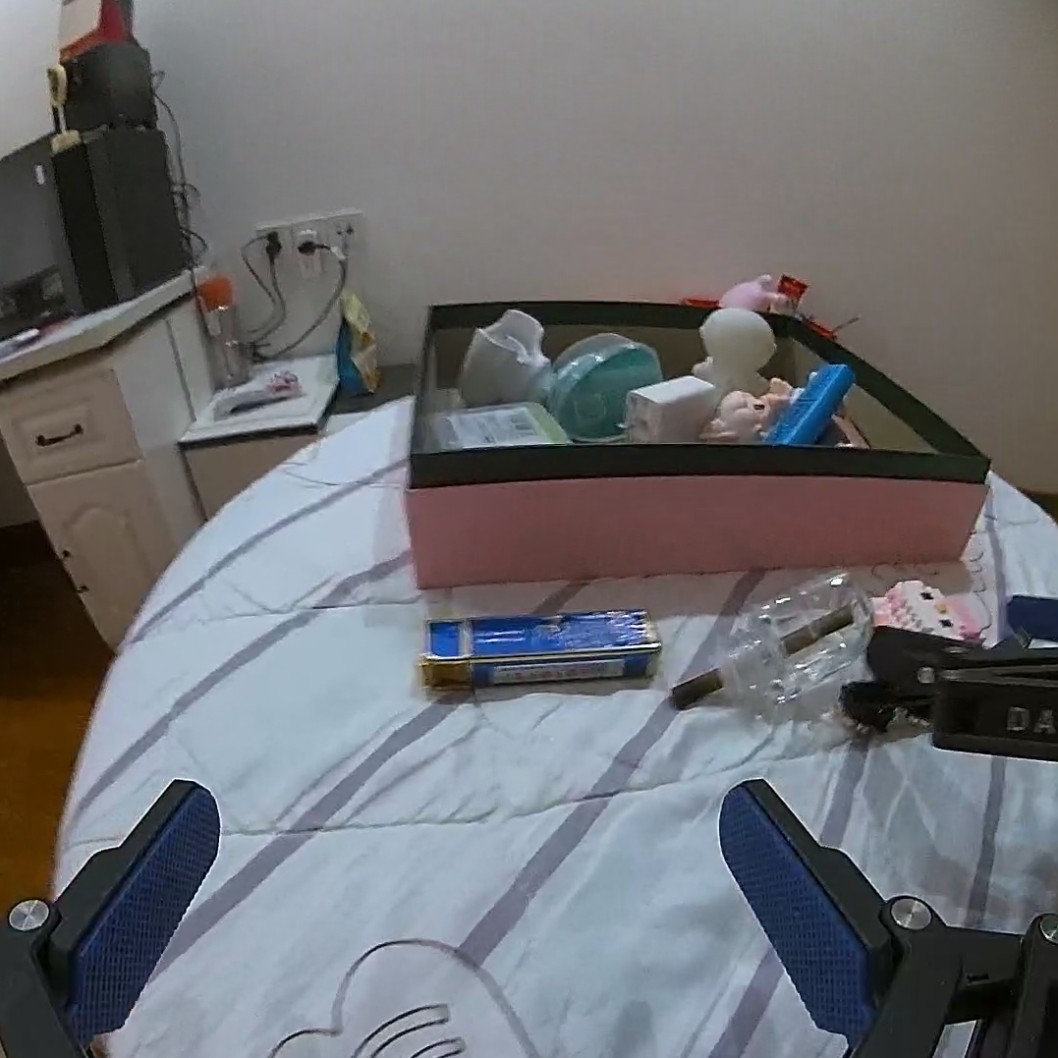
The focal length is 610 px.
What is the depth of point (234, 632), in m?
0.220
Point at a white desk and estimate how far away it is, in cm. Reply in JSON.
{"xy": [18, 397], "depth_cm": 80.0}
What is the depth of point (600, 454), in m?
0.206
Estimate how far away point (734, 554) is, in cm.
23.1
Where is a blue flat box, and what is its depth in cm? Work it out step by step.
Location: (540, 649)
Opposite edges: (423, 656), (661, 643)
Size in pixels = √((661 − 423)² + (656 − 643)²) = 238 px
Real size ≈ 7.8 cm
Depth = focal length × real size / size in pixels = 610 × 7.8 / 238 = 20.0 cm
